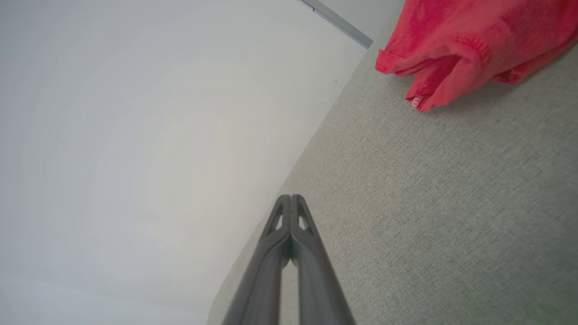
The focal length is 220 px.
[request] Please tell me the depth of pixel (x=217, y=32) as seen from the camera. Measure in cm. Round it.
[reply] About 53 centimeters.
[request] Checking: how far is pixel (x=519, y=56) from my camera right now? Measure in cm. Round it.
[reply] About 12 centimeters.
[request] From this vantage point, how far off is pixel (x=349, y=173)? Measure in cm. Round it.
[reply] About 26 centimeters.
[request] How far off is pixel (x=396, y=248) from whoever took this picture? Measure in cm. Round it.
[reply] About 18 centimeters.
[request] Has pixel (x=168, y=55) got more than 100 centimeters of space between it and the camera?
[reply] No.
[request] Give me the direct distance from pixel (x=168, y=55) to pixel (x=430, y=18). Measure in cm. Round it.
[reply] About 55 centimeters.
